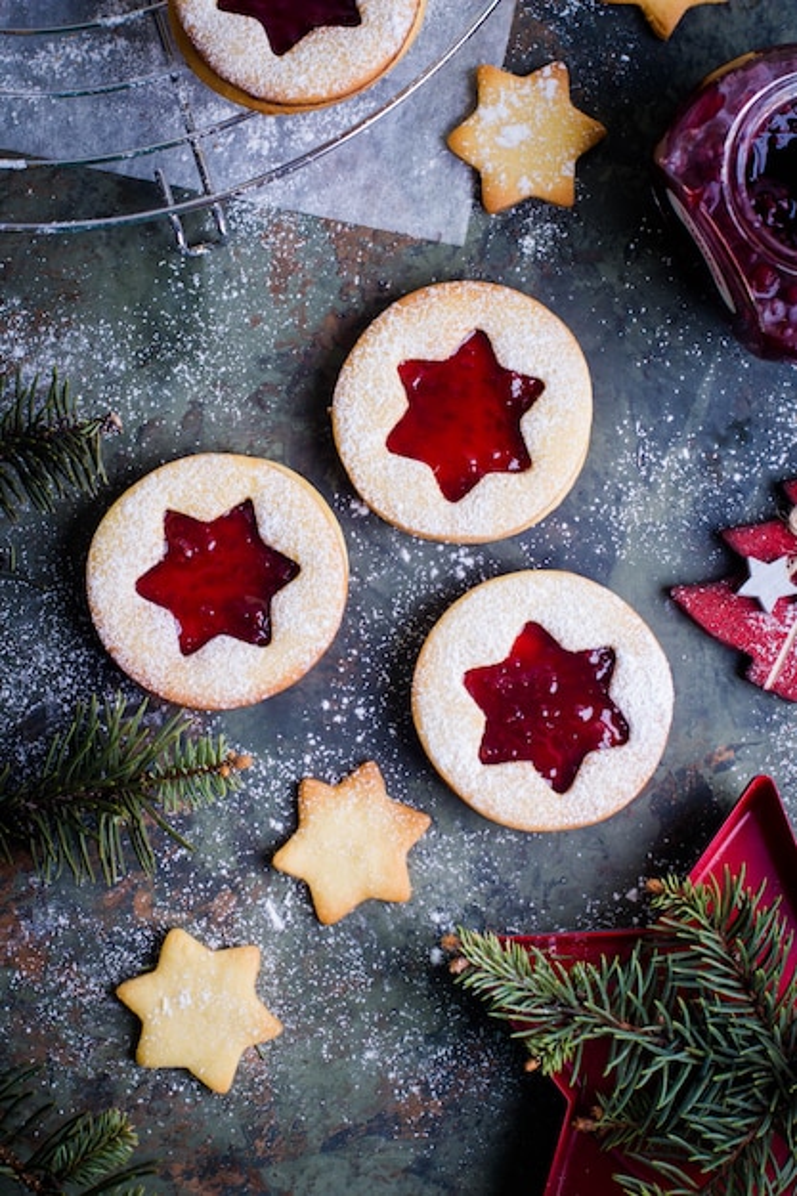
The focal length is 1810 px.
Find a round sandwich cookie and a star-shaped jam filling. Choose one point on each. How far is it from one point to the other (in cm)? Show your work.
Round sandwich cookie: at (543, 700), depth ≈ 44.4 cm
Star-shaped jam filling: at (547, 705), depth ≈ 44.4 cm
Offset across the image ≈ 0.2 cm
Depth offset = 44.4 - 44.4 = 0.0 cm
Straight-line distance = √(offset across the image² + depth offset²) = √(0.2² + 0.0²) = 0.2 cm
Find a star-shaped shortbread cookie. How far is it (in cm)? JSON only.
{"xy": [199, 1009], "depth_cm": 45.0}
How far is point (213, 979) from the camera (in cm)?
45.1
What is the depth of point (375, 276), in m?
0.462
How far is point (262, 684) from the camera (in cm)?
44.4
